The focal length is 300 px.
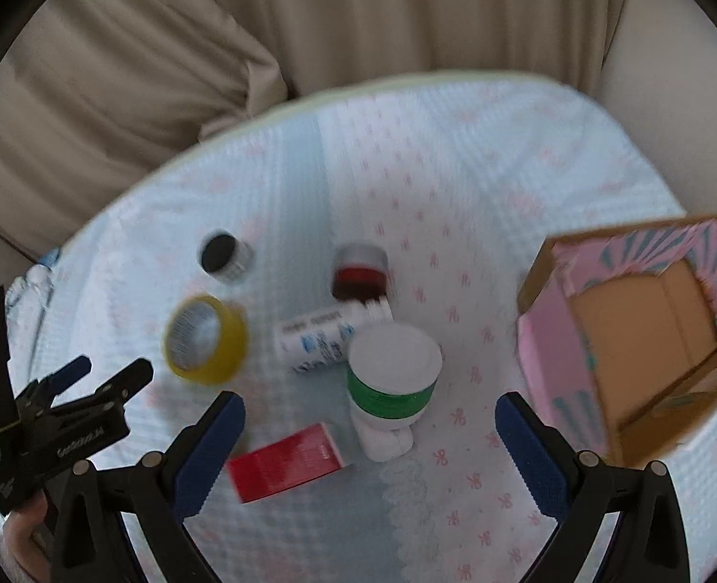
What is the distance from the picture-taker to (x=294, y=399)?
0.262 meters

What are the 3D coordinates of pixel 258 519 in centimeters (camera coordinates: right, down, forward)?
(-9.9, 21.5, 21.0)

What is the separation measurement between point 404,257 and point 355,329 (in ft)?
0.341

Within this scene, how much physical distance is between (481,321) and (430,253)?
0.288ft

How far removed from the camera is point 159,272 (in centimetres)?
38.0

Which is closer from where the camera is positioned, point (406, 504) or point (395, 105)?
point (406, 504)

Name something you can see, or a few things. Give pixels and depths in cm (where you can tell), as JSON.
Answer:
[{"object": "red box", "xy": [286, 461], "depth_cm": 20.4}, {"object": "open carton", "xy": [648, 329]}, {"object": "green-banded bottle", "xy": [392, 382]}]

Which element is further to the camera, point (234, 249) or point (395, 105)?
point (395, 105)

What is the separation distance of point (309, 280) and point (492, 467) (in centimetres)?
25.7

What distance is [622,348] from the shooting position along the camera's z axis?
0.201 meters

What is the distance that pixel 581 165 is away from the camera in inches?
12.16

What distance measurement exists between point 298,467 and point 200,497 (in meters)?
0.158

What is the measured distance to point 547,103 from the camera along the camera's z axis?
0.383 m

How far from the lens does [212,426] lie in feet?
0.272

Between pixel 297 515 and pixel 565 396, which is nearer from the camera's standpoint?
pixel 565 396

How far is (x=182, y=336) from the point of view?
30.6 cm

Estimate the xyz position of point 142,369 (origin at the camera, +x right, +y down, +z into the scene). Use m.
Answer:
(-0.162, 0.055, 0.173)

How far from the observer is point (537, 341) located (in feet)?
0.613
